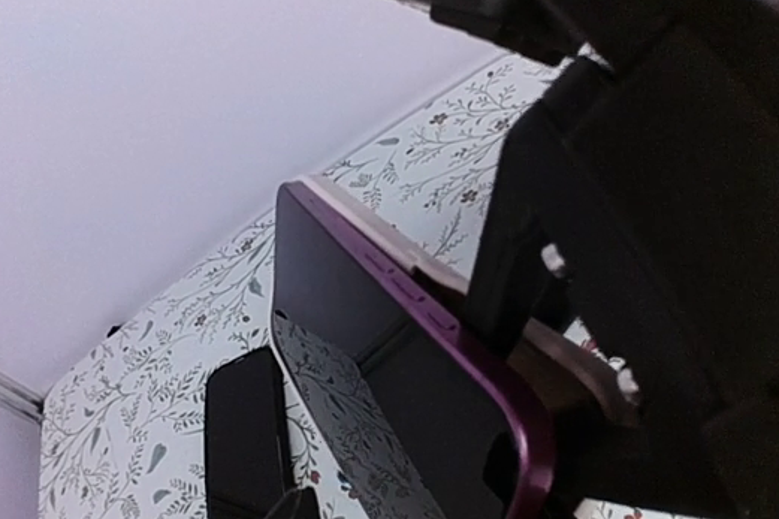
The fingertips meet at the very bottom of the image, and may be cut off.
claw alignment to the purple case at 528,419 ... right 1.7 cm, then up 3.2 cm
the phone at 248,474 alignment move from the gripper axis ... left 12.1 cm, then down 19.3 cm
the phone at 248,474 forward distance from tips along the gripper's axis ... 16.4 cm
